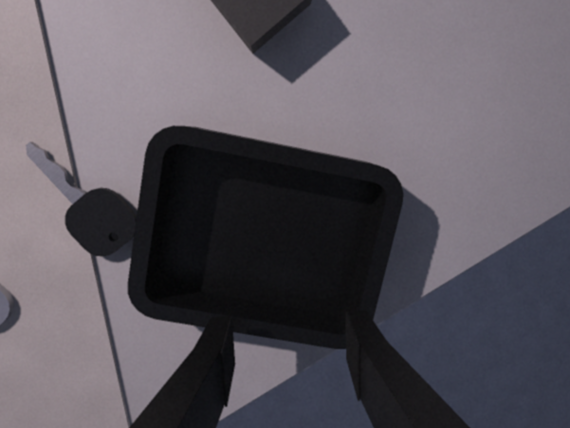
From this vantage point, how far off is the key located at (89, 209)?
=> About 17.3 cm.
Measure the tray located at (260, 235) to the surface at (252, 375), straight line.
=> Around 6.7 cm, point to point.
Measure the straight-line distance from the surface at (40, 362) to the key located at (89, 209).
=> Roughly 7.6 cm.
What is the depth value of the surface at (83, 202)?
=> 17.2 cm, roughly.
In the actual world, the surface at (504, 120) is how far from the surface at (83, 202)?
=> About 17.7 cm.
